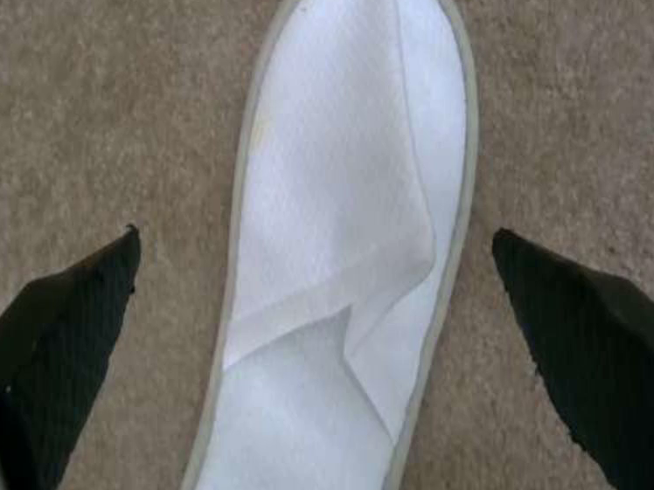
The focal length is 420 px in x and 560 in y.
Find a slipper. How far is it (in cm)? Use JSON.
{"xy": [353, 238], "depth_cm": 17.7}
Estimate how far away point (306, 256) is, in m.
0.185
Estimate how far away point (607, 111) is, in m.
0.204
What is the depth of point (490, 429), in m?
0.189
